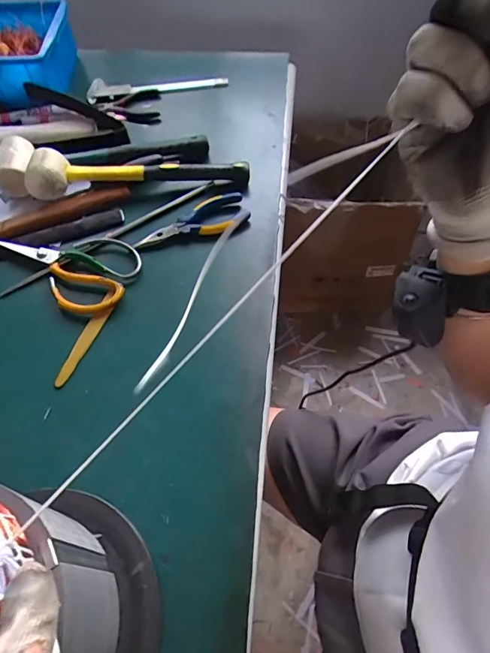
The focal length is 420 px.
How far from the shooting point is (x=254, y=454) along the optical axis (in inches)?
14.99

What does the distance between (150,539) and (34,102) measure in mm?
669

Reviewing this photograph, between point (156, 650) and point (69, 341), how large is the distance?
0.944 ft

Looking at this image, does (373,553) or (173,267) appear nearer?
(373,553)

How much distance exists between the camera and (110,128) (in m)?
0.633

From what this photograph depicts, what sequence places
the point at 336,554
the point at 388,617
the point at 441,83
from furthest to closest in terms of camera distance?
the point at 336,554, the point at 388,617, the point at 441,83

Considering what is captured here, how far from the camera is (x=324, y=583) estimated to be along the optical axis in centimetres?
45.4

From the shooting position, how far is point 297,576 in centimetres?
98.2

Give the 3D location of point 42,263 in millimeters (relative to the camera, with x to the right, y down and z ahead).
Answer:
(-240, -75, 499)

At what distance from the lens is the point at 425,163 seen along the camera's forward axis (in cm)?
23.7

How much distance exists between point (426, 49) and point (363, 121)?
106.4cm

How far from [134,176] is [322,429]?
0.431 meters

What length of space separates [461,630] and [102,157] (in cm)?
65.0

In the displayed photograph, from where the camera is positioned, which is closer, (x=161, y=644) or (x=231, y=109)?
(x=161, y=644)

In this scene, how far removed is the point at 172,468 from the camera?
1.225ft

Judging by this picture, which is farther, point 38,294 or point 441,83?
point 38,294

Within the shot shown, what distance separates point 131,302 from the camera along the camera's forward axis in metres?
0.481

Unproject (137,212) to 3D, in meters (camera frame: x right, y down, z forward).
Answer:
(-0.147, -0.156, 0.573)

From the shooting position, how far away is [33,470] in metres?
0.390

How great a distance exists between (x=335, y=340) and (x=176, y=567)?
112.7 centimetres

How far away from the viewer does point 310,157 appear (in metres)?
1.392

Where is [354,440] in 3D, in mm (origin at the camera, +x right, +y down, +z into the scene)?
(147, 153, 567)

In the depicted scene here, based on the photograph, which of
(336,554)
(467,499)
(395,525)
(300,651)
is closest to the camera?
(467,499)
